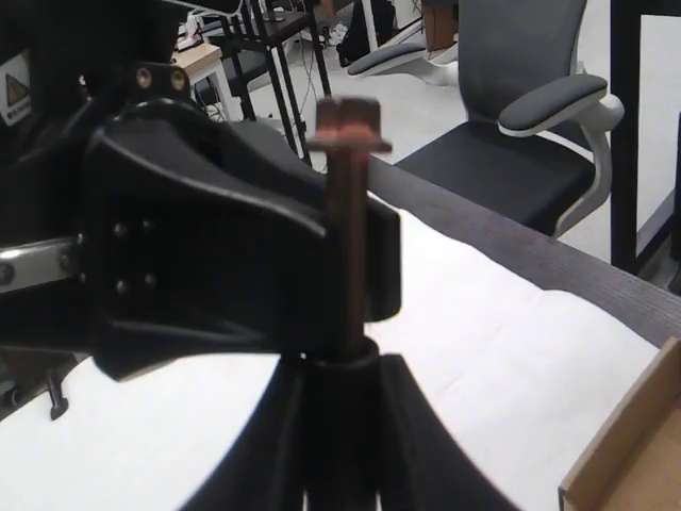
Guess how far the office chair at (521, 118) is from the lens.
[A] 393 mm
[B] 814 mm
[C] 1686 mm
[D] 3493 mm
B
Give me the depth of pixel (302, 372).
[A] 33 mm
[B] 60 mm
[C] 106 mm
C
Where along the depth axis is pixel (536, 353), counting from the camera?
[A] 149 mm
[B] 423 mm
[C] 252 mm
B
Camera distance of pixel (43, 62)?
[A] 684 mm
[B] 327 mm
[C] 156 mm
C
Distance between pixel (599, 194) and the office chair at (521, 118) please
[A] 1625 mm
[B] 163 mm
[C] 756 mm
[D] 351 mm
D
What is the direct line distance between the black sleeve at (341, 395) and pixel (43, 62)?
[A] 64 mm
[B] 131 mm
B
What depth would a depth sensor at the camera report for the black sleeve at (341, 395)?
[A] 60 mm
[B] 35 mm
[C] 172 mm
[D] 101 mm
D
